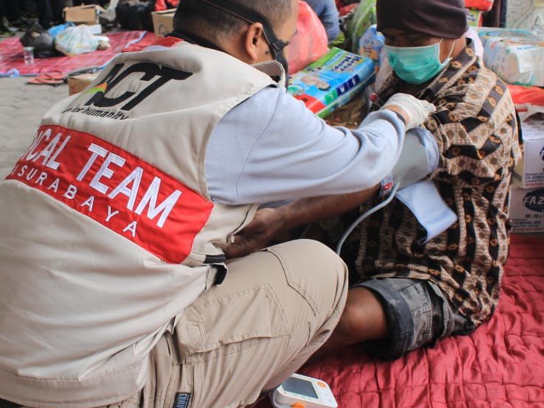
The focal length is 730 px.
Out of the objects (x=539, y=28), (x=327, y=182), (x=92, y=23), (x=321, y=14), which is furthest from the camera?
(x=92, y=23)

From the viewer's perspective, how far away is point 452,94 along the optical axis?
2159 millimetres

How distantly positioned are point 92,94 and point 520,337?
5.14 ft

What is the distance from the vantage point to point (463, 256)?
2235mm

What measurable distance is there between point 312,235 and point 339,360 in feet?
1.60

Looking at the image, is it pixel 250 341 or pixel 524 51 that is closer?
pixel 250 341

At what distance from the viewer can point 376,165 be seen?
5.51 feet

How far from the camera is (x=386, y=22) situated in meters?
2.24

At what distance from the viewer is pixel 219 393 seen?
161 centimetres

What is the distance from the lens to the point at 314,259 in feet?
5.93

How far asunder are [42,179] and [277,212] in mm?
823

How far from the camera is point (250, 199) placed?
4.92ft

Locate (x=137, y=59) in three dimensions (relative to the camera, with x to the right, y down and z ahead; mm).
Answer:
(-293, -315, 1566)

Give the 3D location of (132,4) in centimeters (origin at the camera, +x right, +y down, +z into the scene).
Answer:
(-165, -234, 846)

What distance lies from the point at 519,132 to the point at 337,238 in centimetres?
85

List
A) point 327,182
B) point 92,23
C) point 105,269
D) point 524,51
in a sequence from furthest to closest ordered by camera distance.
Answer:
point 92,23 > point 524,51 > point 327,182 > point 105,269

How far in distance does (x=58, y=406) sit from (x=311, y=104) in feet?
5.60

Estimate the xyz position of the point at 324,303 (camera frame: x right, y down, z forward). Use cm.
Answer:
(13, 24, 178)

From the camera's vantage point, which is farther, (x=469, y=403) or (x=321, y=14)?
(x=321, y=14)

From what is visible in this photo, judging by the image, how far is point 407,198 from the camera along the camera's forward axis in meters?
2.12

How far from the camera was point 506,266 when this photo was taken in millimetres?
2823

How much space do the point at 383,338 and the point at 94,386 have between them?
1.03 metres

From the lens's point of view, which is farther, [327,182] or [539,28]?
[539,28]
